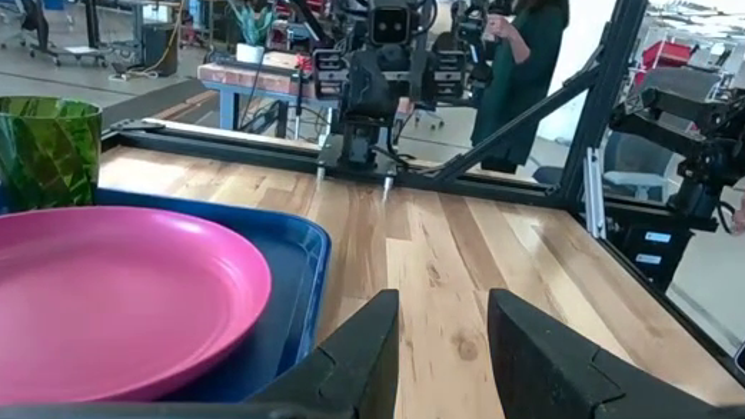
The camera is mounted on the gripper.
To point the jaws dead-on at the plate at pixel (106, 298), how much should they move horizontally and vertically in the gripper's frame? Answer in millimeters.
238 left, then 110 down
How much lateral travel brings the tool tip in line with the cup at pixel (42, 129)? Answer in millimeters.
325 left
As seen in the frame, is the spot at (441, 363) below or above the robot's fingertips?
below
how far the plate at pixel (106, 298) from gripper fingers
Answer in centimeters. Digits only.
33.6
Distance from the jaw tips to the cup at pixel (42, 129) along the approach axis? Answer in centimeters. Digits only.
30.2
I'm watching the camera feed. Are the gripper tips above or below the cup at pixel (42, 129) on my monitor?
below
